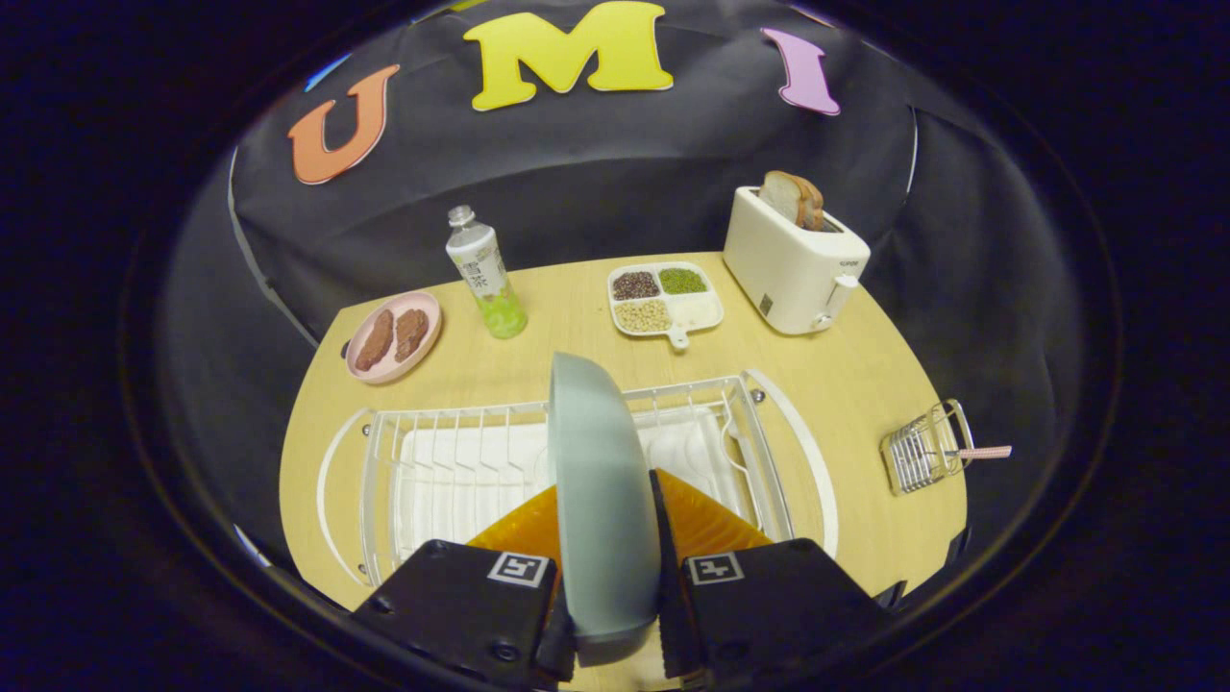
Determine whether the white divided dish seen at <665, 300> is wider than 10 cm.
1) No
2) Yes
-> 2
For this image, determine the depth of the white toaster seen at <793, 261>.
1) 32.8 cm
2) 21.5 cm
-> 1
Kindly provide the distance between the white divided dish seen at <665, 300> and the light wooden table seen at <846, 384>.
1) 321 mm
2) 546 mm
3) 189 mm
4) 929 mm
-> 1
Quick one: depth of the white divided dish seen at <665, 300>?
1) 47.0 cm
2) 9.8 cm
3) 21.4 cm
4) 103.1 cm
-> 1
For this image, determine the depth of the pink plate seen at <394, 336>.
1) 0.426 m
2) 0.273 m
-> 1
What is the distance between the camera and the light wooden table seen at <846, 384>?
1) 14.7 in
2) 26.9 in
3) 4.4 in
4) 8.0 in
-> 1
